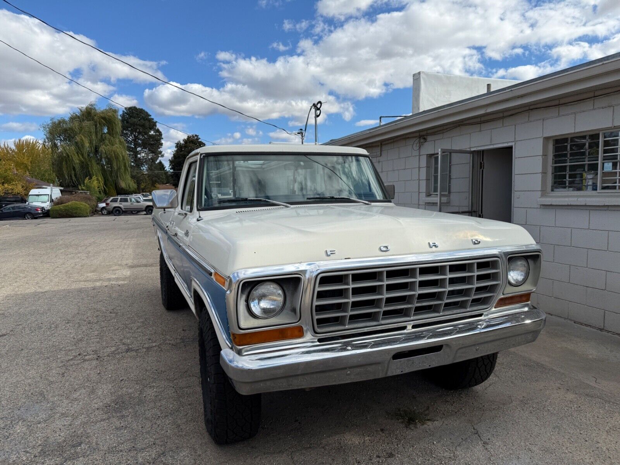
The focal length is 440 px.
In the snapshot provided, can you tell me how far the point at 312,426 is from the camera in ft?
9.57

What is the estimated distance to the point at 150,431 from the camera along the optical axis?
9.51 feet

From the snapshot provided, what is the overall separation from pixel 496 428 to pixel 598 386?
1.27 meters

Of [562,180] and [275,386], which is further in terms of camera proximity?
[562,180]

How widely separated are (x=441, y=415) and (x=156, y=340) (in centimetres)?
297

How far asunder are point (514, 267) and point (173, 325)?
379 centimetres

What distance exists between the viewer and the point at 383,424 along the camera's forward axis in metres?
2.93

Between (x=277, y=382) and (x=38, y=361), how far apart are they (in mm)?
3097

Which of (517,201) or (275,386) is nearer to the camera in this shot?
(275,386)

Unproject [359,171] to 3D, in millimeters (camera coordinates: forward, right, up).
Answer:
(4199, 470, 577)

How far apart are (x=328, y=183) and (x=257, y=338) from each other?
206cm

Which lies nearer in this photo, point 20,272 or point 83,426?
point 83,426

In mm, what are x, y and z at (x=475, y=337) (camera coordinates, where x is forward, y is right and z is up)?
(2504, 940, -597)

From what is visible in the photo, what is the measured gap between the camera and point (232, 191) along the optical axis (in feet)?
11.9

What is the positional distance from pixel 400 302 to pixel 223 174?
196cm

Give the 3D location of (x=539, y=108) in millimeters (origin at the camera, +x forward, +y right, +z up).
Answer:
(5504, 2859, 1549)

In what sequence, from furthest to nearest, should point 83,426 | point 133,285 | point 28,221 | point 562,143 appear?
point 28,221 → point 133,285 → point 562,143 → point 83,426

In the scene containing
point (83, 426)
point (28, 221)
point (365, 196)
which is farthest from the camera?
point (28, 221)

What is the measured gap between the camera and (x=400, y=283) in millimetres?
2430

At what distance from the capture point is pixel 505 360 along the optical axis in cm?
400

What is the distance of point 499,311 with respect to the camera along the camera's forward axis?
2.72 m

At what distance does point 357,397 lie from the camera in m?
3.30

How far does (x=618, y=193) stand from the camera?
477 cm
